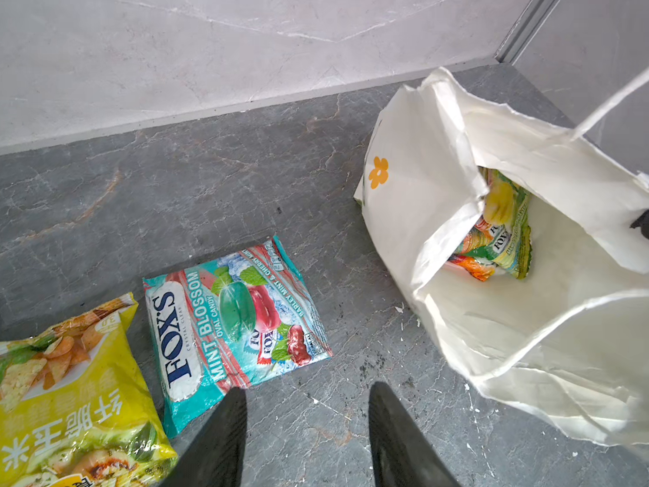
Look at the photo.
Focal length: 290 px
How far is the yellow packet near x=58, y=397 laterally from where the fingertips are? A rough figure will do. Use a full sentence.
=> The lateral offset of the yellow packet near x=58, y=397 from the gripper fingertips is 0.18 m to the left.
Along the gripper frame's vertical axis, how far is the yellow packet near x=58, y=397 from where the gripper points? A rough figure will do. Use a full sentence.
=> In gripper coordinates, the vertical correction needed to align with the yellow packet near x=58, y=397 is 0.10 m down.
